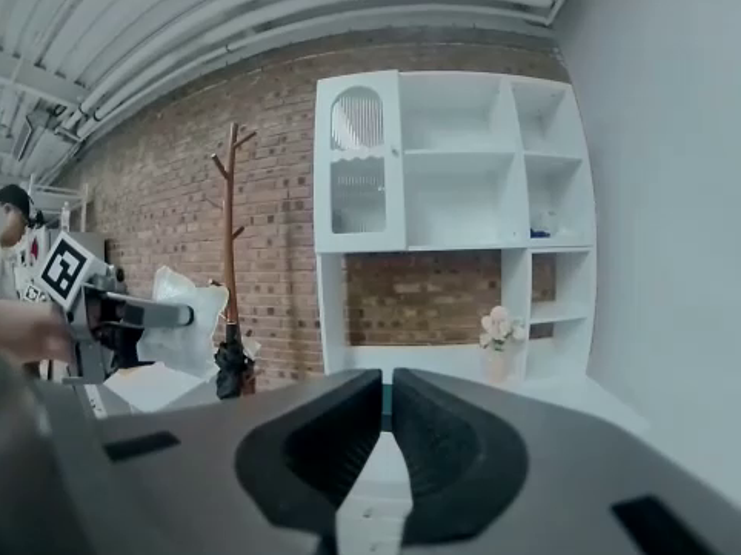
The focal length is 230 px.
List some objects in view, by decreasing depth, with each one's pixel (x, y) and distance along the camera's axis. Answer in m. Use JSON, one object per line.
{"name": "flower vase", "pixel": [497, 363], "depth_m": 0.766}
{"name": "white cabinet", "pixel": [358, 206], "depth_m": 0.736}
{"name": "wooden coat rack", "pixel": [226, 169], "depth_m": 0.672}

